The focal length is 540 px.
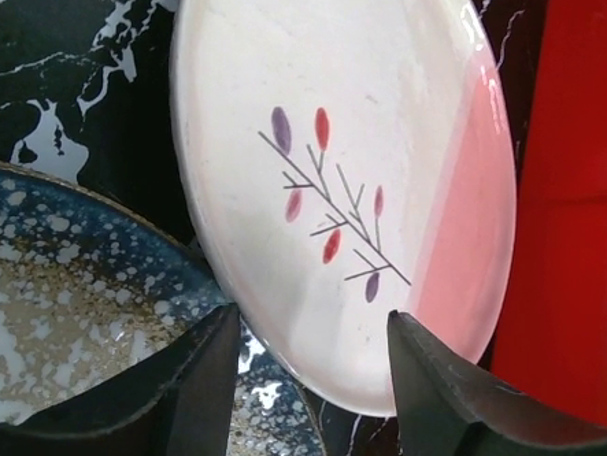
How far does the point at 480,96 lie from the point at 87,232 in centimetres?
21.1

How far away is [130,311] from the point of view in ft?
0.50

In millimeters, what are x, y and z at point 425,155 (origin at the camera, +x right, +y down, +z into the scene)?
(53, -32, 234)

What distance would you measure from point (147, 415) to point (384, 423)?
0.19 meters

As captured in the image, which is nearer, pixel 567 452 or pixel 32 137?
pixel 567 452

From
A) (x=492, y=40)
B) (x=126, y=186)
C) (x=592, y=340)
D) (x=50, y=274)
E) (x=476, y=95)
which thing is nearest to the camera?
(x=50, y=274)

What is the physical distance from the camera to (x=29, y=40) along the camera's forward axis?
14.9 cm

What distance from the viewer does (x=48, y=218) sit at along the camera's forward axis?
13.4 centimetres

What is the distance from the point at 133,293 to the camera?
0.498ft

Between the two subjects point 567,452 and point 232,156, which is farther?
point 232,156

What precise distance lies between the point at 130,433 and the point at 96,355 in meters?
0.09

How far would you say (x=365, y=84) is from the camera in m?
0.21

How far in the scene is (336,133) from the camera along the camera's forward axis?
0.19m

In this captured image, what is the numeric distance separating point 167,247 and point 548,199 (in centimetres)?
22.9

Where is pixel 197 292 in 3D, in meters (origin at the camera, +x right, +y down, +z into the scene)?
(-0.031, 0.019, 0.159)

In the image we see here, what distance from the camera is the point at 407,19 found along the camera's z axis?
23.4cm

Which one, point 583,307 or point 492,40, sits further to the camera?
point 492,40

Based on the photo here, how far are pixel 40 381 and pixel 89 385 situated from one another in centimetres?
1.3

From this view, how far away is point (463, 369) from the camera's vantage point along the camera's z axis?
0.315ft

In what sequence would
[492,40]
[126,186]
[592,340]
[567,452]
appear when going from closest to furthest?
1. [567,452]
2. [126,186]
3. [592,340]
4. [492,40]

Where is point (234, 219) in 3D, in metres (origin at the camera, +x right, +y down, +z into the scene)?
(-0.020, -0.002, 0.156)

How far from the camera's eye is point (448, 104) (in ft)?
0.83

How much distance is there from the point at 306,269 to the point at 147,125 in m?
0.07
